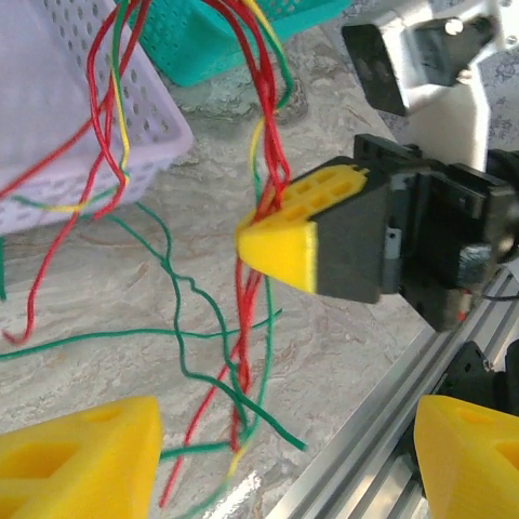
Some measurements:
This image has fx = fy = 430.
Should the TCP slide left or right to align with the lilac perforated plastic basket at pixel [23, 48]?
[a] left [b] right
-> a
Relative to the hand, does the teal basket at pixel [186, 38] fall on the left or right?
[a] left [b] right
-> a
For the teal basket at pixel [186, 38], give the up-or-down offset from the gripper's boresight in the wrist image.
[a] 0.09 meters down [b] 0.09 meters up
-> b
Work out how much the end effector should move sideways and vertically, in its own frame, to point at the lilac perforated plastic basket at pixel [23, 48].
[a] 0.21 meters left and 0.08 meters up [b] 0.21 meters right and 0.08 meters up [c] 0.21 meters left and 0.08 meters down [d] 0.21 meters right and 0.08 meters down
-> a
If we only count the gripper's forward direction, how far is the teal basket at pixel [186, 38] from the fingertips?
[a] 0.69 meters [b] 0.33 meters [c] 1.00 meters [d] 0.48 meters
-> b
